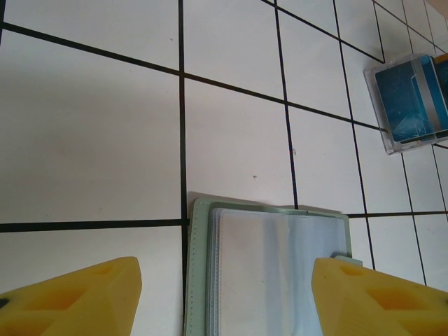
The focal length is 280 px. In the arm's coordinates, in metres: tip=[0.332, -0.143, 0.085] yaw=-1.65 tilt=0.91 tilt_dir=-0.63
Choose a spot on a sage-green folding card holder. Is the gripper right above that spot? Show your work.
Sage-green folding card holder: pixel (280, 273)
Where the gripper would land: (150, 261)
Error right in the image ≈ 0.093 m
Error up in the image ≈ -0.010 m
Image right, in the arm's axes = (cos(yaw), sin(yaw)) = (cos(-1.65), sin(-1.65)) = (-0.079, -0.997)
Image up, in the arm's axes = (-sin(yaw), cos(yaw)) = (0.997, -0.079)
Move = error right × image right + error up × image up = 0.093 × (-0.079, -0.997) + (-0.010) × (0.997, -0.079) = (-0.017, -0.092) m
New position = tip + move = (0.332, -0.143) + (-0.017, -0.092) = (0.315, -0.235) m
Length of the move = √((-0.017)² + (-0.092)²) = 0.094 m
Lined up (within 0.02 m)? 0.094 ≥ 0.02, so no
